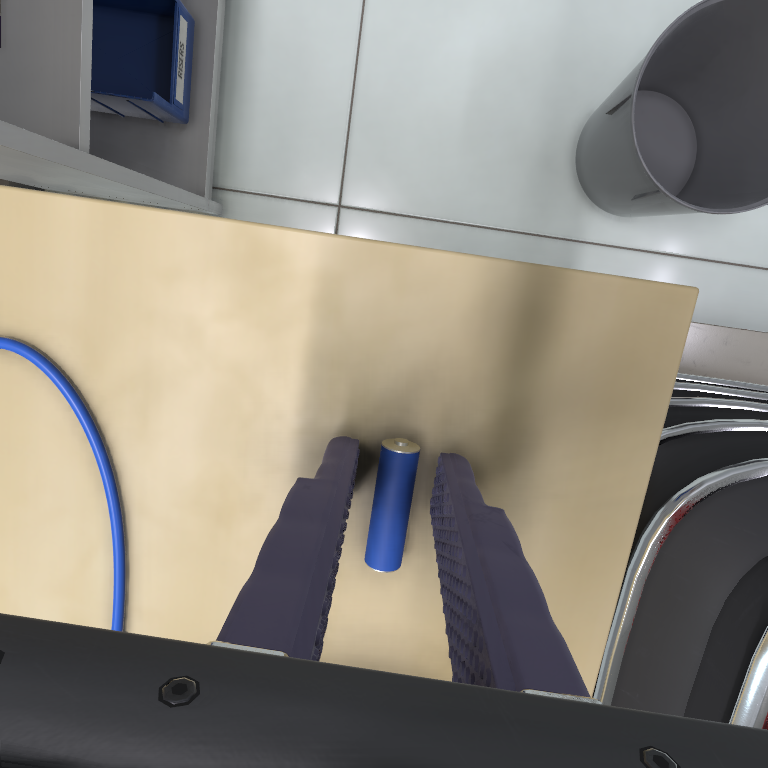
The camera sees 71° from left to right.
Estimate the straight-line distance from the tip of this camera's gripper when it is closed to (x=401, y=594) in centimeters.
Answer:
5.2

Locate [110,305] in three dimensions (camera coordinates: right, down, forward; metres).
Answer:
(-0.100, -0.029, 0.195)

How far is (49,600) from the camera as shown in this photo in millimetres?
221

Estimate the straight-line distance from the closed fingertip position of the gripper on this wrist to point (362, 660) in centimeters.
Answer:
8.4

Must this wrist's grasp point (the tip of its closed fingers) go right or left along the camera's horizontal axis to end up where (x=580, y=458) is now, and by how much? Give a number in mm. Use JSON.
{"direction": "right", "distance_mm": 70}

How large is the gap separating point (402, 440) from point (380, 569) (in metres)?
0.05

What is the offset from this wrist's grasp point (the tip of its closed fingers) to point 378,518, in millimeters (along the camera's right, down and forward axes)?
(-6, 15, -9)

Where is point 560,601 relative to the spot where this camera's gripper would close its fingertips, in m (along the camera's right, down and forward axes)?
(0.067, 0.053, 0.010)

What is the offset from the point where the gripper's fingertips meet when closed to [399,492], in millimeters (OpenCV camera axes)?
(1, 4, -13)

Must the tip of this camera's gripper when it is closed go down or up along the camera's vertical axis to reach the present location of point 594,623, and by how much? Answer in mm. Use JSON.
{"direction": "down", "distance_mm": 63}

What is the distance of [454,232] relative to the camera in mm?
909

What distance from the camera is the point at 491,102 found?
86.5 cm

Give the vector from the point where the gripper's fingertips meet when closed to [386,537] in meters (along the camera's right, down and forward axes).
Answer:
(-0.003, 0.022, -0.009)

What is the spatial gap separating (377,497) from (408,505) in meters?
0.01

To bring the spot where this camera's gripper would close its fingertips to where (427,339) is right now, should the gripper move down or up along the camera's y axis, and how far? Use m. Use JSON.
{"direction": "up", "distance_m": 0.051}

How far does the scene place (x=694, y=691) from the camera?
0.37m

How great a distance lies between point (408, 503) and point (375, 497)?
12 millimetres

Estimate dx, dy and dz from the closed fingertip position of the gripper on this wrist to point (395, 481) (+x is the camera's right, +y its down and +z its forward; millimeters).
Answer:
(0, 0, -14)

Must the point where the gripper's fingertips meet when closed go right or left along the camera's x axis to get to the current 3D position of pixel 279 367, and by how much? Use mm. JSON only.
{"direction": "left", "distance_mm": 43}

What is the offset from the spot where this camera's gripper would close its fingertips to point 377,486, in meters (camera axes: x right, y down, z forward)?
(-0.007, 0.003, -0.009)
